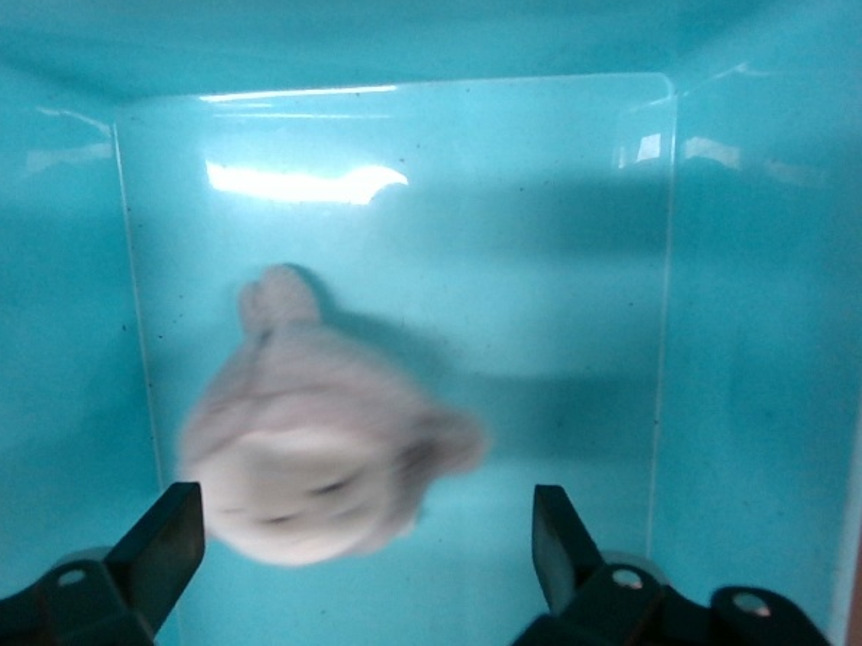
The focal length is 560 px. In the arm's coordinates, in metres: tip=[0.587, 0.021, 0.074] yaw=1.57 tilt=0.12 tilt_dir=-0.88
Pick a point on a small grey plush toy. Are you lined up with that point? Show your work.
Small grey plush toy: at (316, 449)
Where the gripper would land: (383, 462)
Error right in the image ≈ -0.022 m
Error up in the image ≈ 0.008 m
Image right, in the arm's axes = (cos(yaw), sin(yaw)) = (cos(1.57), sin(1.57)) = (0.001, 1.000)
Image up, in the arm's axes = (-sin(yaw), cos(yaw)) = (-1.000, 0.001)
Move = error right × image right + error up × image up = -0.022 × (0.001, 1.000) + 0.008 × (-1.000, 0.001) = (-0.008, -0.022) m
Target = tip + move = (0.587, 0.021) + (-0.008, -0.022) = (0.579, -0.001) m
Distance to move = √((-0.008)² + (-0.022)²) = 0.023 m
Lined up (within 0.02 m)? 0.023 ≥ 0.02, so no
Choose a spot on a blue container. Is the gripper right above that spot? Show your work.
Blue container: at (561, 175)
Where the gripper would land: (383, 462)
Error right in the image ≈ 0.067 m
Error up in the image ≈ 0.100 m
Image right, in the arm's axes = (cos(yaw), sin(yaw)) = (cos(1.57), sin(1.57)) = (0.001, 1.000)
Image up, in the arm's axes = (-sin(yaw), cos(yaw)) = (-1.000, 0.001)
Move = error right × image right + error up × image up = 0.067 × (0.001, 1.000) + 0.100 × (-1.000, 0.001) = (-0.100, 0.067) m
Target = tip + move = (0.587, 0.021) + (-0.100, 0.067) = (0.487, 0.088) m
Distance to move = √((-0.100)² + 0.067²) = 0.120 m
Lined up (within 0.02 m)? 0.120 ≥ 0.02, so no
